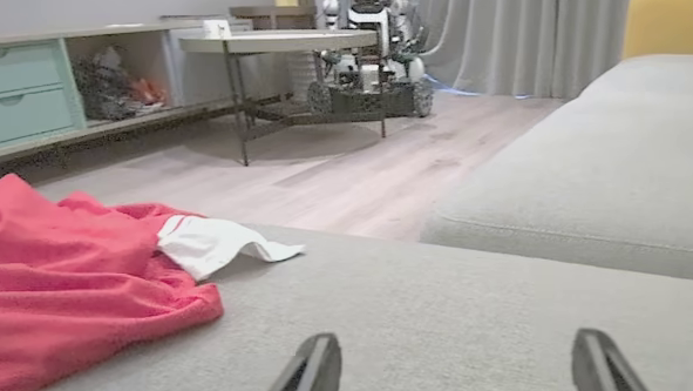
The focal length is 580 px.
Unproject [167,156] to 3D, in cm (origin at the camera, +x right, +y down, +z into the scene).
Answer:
(-75.4, -15.7, 268.6)

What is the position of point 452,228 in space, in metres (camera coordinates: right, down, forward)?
(0.139, 0.044, 0.761)

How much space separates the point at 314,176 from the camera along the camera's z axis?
2.227 m

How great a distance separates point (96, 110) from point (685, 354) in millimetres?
2645

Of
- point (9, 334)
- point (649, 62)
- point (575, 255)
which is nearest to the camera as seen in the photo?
point (9, 334)

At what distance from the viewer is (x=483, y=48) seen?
13.090 ft

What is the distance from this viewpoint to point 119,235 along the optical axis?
0.451 metres

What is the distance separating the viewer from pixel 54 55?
2375 mm

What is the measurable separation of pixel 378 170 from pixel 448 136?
0.632 meters

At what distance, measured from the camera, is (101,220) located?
0.474m

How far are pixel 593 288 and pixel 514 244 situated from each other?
0.893ft

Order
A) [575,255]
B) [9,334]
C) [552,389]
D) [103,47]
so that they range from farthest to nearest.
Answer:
[103,47], [575,255], [9,334], [552,389]

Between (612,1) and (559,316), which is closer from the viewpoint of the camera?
(559,316)

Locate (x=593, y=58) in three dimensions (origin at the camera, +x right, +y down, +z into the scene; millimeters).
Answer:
(1569, -879, 3609)

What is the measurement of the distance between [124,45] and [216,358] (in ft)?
8.809

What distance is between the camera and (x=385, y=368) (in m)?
0.354

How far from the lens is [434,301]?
1.412 feet

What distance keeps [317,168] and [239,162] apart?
344 millimetres

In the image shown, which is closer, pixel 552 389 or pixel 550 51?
pixel 552 389

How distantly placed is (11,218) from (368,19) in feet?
9.284

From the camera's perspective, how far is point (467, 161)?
2.355 m

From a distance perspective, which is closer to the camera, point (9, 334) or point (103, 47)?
point (9, 334)

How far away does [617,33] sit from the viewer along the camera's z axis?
3508mm
